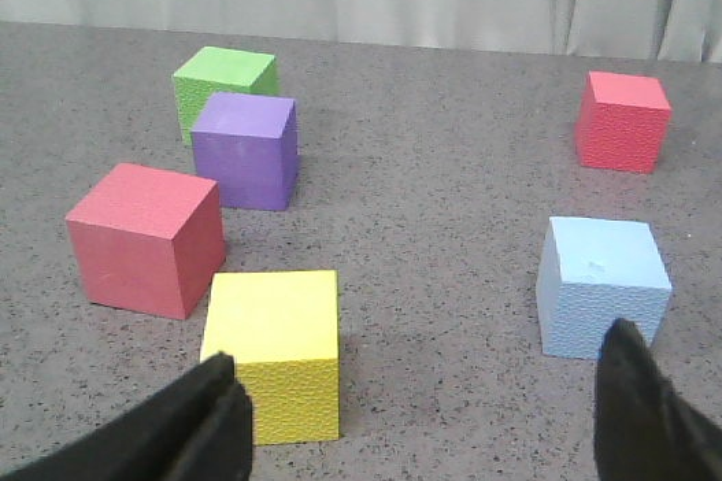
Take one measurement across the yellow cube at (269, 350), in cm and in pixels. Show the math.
True size ≈ 8.3 cm
Endpoints: (269, 272), (271, 442)
Size in the image = √((271 − 269)² + (442 − 272)²) = 170 px
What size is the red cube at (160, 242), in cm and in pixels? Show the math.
True size ≈ 9.0 cm
Endpoints: (67, 224), (223, 255)
Size in the image = √((223 − 67)² + (255 − 224)²) = 159 px
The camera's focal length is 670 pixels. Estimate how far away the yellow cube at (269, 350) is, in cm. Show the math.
Depth = focal length × true size / size in the image = 670 × 8.3 / 170 = 32.7 cm
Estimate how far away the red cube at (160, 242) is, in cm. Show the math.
Depth = focal length × true size / size in the image = 670 × 9.0 / 159 = 37.9 cm
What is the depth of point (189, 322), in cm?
39.4
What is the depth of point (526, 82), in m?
0.706
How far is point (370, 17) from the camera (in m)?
0.740
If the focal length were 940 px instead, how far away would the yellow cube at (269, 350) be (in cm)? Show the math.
Depth = focal length × true size / size in the image = 940 × 8.3 / 170 = 45.9 cm
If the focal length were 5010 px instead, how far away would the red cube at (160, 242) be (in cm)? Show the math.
Depth = focal length × true size / size in the image = 5010 × 9.0 / 159 = 283.6 cm
